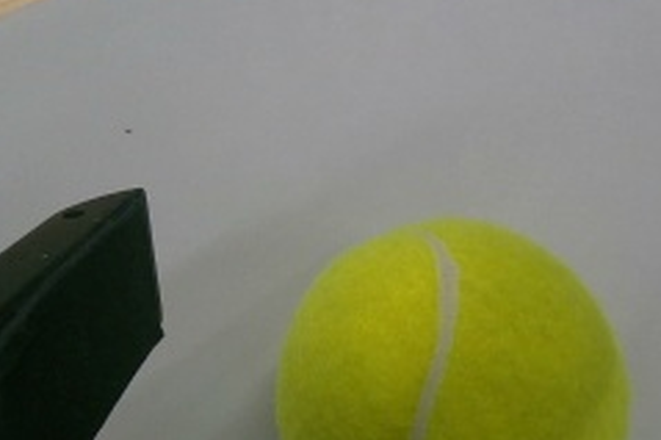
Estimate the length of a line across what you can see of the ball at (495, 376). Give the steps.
True size ≈ 6.2 cm
Edges: (280, 376), (626, 376)
Size in the image = 626 - 280 = 346 px
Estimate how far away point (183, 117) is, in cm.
17.2
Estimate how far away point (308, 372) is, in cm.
10.2
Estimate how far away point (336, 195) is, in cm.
17.2
